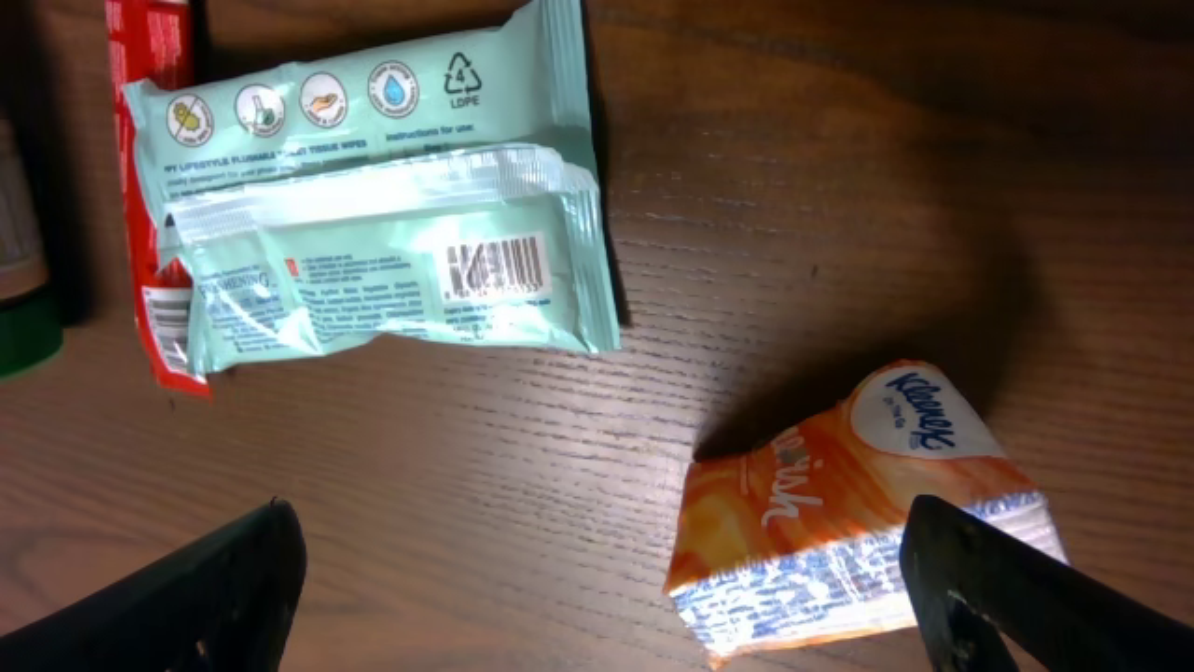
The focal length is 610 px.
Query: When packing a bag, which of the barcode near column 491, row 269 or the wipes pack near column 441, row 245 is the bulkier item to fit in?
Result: The wipes pack
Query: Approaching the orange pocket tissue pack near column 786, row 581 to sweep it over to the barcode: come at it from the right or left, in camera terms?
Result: Right
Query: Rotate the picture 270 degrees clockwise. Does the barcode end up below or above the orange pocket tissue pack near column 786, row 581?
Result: Below
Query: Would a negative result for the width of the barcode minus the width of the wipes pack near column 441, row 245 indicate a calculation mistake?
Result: No
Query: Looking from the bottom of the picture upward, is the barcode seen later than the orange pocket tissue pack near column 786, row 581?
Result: Yes
